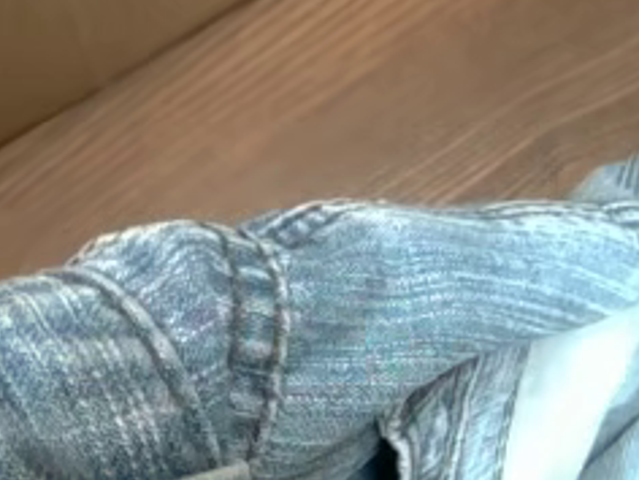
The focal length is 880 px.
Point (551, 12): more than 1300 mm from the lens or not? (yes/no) No.
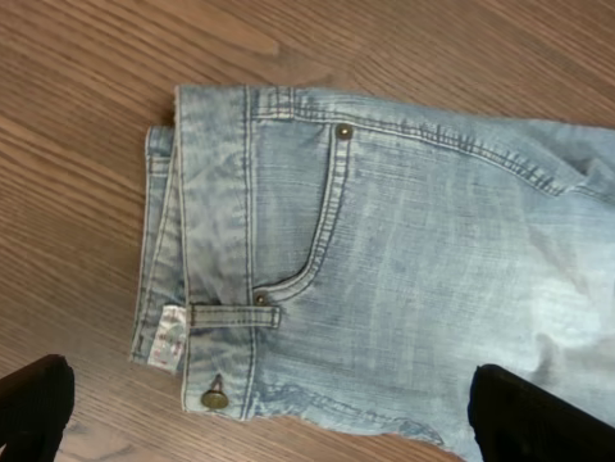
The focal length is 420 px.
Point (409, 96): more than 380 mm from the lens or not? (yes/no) No.
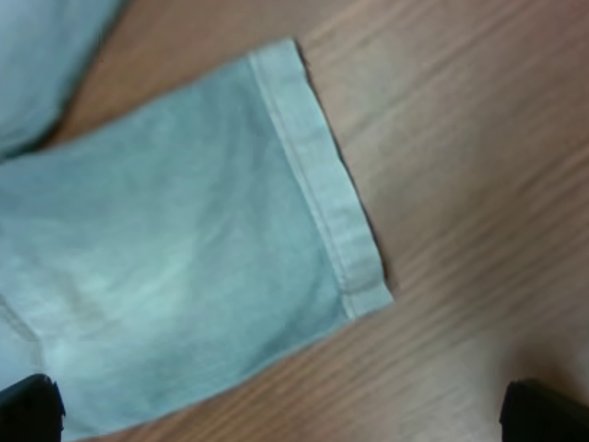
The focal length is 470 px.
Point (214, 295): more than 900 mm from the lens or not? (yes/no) No.
